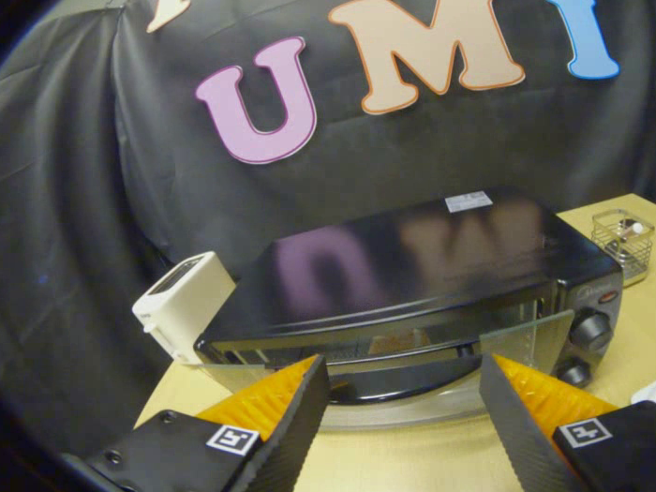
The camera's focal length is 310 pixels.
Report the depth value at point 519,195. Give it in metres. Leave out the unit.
0.290
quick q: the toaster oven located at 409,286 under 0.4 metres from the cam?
yes
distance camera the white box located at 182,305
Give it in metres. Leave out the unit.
0.489
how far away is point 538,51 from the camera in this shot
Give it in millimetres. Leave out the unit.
407
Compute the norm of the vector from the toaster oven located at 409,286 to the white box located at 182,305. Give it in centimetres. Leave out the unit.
43.3
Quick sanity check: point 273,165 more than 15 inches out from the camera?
yes
